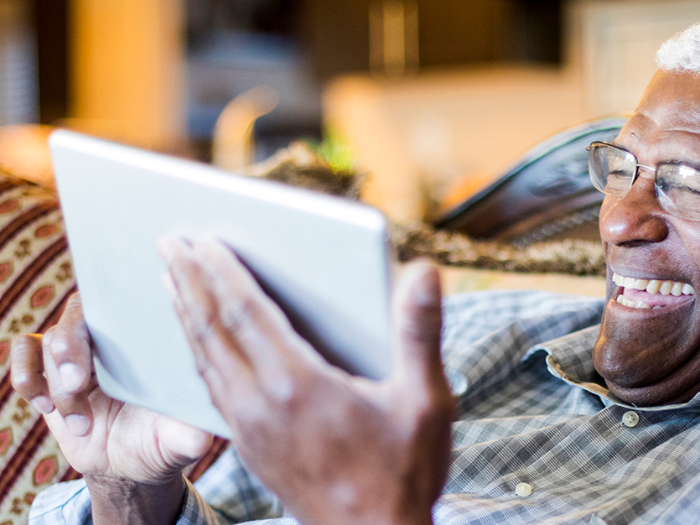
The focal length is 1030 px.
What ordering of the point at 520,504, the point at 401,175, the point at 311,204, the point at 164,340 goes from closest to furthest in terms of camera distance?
the point at 311,204, the point at 164,340, the point at 520,504, the point at 401,175

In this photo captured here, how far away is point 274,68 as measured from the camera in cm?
538

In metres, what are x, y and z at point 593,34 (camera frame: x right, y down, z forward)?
(1.03, -0.96, 4.28)

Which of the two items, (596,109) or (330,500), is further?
(596,109)

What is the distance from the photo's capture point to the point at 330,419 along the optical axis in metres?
0.61

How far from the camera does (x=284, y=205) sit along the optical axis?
0.59 m

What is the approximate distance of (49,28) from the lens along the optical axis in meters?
5.41

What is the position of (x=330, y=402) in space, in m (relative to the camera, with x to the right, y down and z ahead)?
(-0.01, 0.08, 0.60)

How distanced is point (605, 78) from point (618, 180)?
3.34 m

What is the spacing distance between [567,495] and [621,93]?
140 inches

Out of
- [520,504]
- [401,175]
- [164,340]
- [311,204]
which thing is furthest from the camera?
[401,175]

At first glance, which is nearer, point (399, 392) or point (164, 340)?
point (399, 392)

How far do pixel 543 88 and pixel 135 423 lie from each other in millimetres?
3887

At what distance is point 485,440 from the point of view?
1076mm

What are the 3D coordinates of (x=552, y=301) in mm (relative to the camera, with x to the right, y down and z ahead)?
(255, 49, 1278)

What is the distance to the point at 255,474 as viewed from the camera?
66 cm

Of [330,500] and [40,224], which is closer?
[330,500]

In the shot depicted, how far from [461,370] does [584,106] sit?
345cm

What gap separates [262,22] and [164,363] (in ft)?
15.8

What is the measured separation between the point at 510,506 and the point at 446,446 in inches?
13.2

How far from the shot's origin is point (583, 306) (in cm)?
123

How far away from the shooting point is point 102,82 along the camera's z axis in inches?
223

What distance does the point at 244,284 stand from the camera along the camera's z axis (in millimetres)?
628
